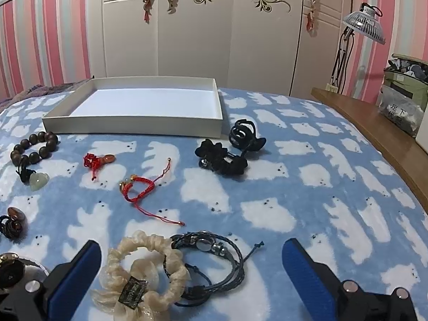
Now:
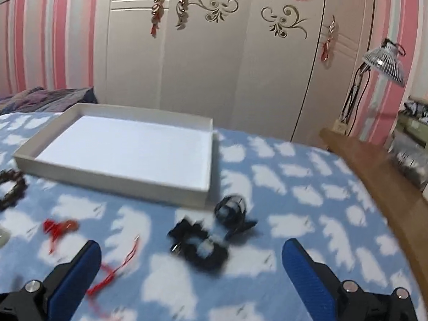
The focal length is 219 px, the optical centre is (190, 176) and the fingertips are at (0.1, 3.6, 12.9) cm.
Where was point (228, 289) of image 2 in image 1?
[251, 189]
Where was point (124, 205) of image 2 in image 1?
[151, 140]
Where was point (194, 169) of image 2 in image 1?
[206, 108]
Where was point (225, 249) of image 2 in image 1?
[243, 159]
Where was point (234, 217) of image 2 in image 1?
[246, 136]
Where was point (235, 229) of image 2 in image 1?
[249, 146]
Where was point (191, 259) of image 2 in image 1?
[217, 169]
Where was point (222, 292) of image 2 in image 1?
[247, 191]
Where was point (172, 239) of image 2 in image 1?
[198, 155]
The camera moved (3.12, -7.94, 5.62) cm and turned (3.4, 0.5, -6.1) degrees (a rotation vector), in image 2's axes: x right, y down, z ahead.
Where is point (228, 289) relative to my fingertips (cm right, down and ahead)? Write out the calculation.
Match in image 1: (251, 189)
Lens distortion: too large to triangulate
Estimated depth ≈ 20.4 cm
Right of the camera ≈ 3.9 cm
Down from the camera ≈ 11.8 cm
Offset = (right, down, depth) − fingertips = (3.9, 11.8, 20.4) − (0.1, 3.6, 12.9) = (3.8, 8.2, 7.5) cm
Between the fingers? no
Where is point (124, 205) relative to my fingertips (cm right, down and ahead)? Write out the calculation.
Match in image 1: (151, 140)
Lens distortion: small
With the camera's turn undone = (151, 140) rotated by (-3.4, -0.5, 6.1) degrees = (153, 149)
Disparity in y = 149 − 205 = -56 px
Pixels from centre = 149 − 176 = -27 px
Depth = (focal length × move down − pixels from centre × move ahead) / disparity = (219 × (-7.94) − (-27) × 5.62) / (-56) = (-1738.86 − (-151.74)) / (-56) = -1587.12 / (-56) = 28.3 cm
Right of the camera ≈ -8.9 cm
Down from the camera ≈ 4.0 cm
Offset = (right, down, depth) − fingertips = (-8.9, 4.0, 28.3) − (0.1, 3.6, 12.9) = (-9.0, 0.4, 15.4) cm
Between the fingers? no
